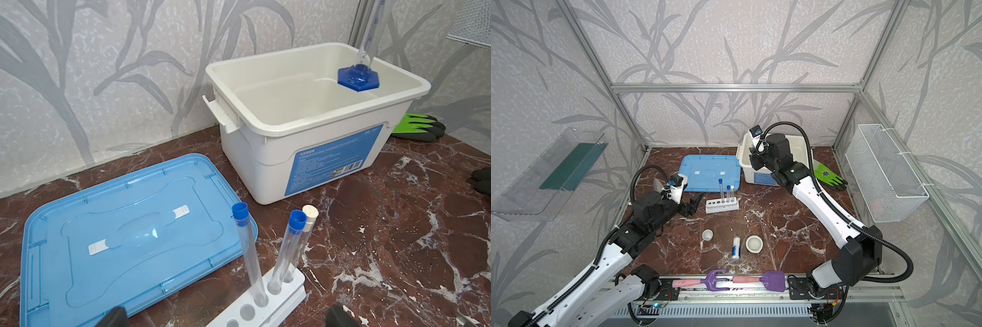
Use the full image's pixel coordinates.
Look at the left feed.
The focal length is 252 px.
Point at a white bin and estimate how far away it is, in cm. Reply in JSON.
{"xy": [261, 137], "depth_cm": 34.4}
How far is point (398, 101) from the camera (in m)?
0.384
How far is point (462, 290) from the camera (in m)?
0.352
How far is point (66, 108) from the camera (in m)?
0.489
